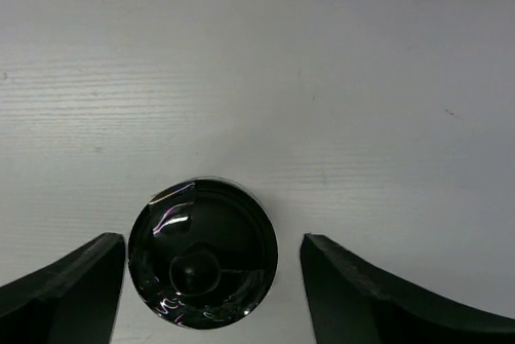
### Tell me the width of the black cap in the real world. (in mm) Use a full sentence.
Width-wise, the black cap comes in at 60 millimetres.

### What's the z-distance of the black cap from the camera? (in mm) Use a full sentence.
The z-distance from the camera to the black cap is 128 millimetres.

